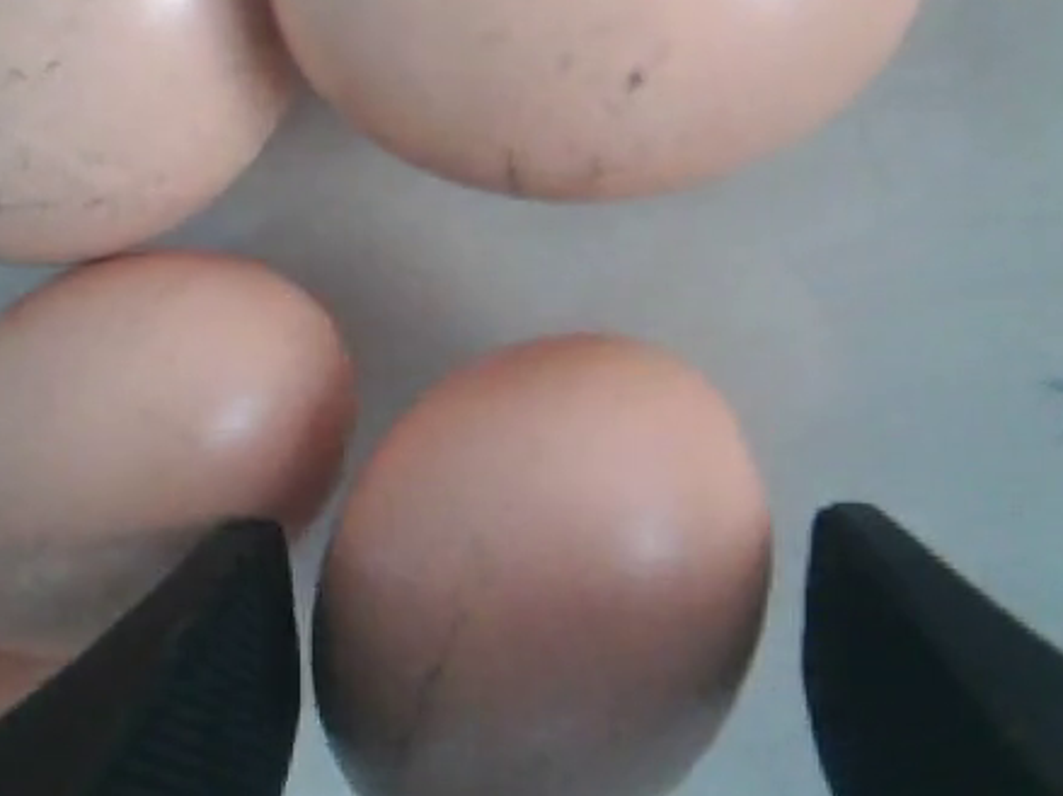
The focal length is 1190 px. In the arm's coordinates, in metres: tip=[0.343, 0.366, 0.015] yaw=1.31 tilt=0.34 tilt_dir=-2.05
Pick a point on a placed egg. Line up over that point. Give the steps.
Placed egg: pixel (546, 593)
Going straight down, the gripper lands at: (548, 606)
Gap right in the picture ≈ 0.005 m
Gap up in the picture ≈ 0.013 m
Picture right, in the arm's axes = (cos(yaw), sin(yaw)) = (cos(1.31), sin(1.31)) = (0.258, 0.966)
Picture up, in the arm's axes = (-sin(yaw), cos(yaw)) = (-0.966, 0.258)
Move = gap right · picture right + gap up · picture up = 0.005 · (0.258, 0.966) + 0.013 · (-0.966, 0.258) = (-0.011, 0.008) m
Goal = tip + move = (0.343, 0.366) + (-0.011, 0.008) = (0.332, 0.374) m
Length of the move = √((-0.011)² + 0.008²) = 0.014 m
Already lined up (within 0.02 m)? 0.014 < 0.02, so yes
